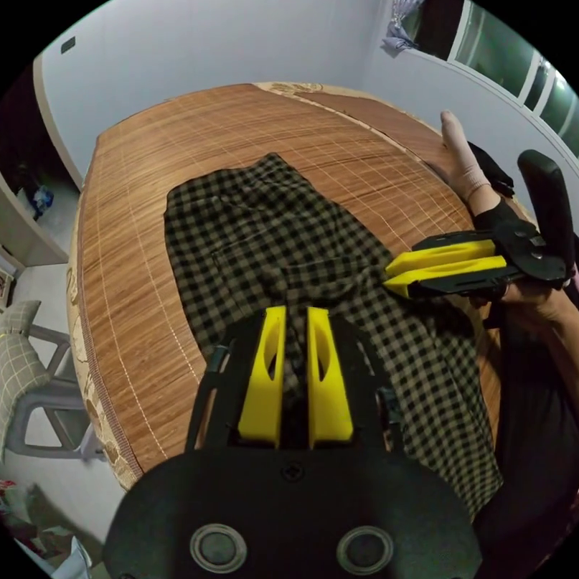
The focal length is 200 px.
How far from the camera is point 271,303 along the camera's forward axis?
20.6 centimetres

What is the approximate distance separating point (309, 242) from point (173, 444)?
10.64 inches

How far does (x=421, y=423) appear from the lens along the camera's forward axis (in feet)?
0.54

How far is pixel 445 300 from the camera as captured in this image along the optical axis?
0.763 ft

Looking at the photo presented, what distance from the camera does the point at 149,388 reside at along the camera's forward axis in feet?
0.55

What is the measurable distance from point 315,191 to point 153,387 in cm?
31.1

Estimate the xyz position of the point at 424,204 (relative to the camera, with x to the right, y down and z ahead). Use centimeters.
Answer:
(29.3, -19.6, 36.9)

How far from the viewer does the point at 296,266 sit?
223mm

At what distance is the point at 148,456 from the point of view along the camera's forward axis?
13.2 centimetres

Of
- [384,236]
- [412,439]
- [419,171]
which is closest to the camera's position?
[412,439]

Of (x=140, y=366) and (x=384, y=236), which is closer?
(x=140, y=366)

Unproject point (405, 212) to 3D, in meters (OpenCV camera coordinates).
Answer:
(0.221, -0.155, 0.343)

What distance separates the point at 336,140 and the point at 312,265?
44.7 centimetres

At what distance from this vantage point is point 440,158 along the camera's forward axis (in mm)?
557

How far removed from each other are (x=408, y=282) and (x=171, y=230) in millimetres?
285

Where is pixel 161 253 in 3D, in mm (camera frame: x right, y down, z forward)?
(-178, -54, 249)

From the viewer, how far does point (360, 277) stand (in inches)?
9.00

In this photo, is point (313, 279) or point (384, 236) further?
point (384, 236)

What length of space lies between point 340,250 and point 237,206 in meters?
0.15

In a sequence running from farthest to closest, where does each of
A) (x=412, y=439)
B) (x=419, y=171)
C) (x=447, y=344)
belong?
(x=419, y=171)
(x=447, y=344)
(x=412, y=439)

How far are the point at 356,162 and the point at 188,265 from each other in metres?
0.42

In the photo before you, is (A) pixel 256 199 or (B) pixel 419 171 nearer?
(A) pixel 256 199

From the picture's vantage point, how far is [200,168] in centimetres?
34.9
